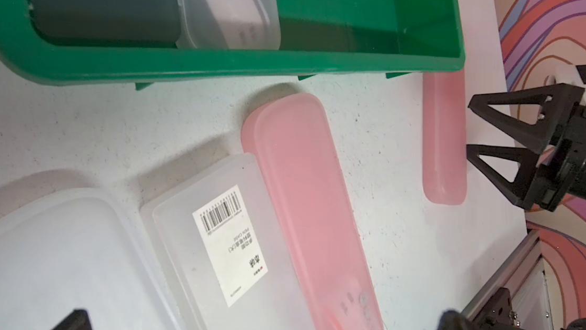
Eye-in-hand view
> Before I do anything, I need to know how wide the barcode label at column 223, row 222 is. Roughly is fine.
3 cm
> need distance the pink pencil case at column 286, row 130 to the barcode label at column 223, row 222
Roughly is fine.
8 cm
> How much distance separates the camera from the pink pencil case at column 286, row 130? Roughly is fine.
25 cm
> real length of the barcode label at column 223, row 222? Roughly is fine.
5 cm
